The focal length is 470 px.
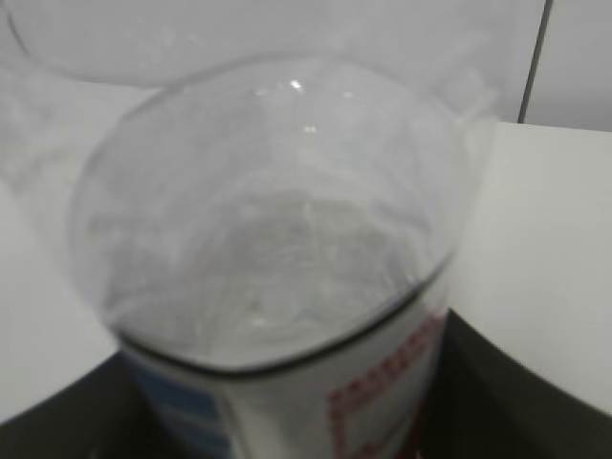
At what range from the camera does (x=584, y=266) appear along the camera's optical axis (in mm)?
206

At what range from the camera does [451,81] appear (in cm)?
30.1

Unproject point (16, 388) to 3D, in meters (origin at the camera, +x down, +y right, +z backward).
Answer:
(0.070, -0.116, -0.188)

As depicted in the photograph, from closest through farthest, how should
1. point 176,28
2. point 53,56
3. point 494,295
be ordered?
point 494,295 → point 176,28 → point 53,56

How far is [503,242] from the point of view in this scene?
0.22m

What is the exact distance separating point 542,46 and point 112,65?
0.32 meters

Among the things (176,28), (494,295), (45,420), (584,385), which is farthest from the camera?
(176,28)

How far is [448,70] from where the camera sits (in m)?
0.30

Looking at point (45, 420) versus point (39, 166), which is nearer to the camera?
point (45, 420)

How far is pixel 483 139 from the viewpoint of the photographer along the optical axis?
11.08 inches

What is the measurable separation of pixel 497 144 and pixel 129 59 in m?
0.29

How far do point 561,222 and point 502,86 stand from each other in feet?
0.36

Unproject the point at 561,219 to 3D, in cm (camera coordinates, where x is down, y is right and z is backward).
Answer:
(0.4, 12.2, -22.8)

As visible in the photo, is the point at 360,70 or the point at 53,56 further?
the point at 53,56

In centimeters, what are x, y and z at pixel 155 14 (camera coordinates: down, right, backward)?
(-14.5, -11.2, -34.7)

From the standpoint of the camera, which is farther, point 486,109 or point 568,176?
point 486,109

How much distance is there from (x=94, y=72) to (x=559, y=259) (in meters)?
0.38

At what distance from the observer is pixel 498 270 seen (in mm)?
208

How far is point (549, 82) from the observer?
28.6 centimetres

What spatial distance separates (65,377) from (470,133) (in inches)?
9.64

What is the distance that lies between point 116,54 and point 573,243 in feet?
1.16

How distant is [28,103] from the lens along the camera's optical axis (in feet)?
1.24

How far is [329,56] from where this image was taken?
31.7 cm
